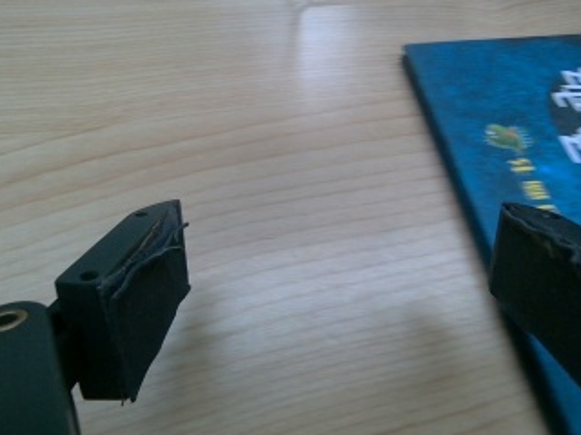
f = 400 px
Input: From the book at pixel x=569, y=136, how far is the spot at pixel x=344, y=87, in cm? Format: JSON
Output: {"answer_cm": 8.6}
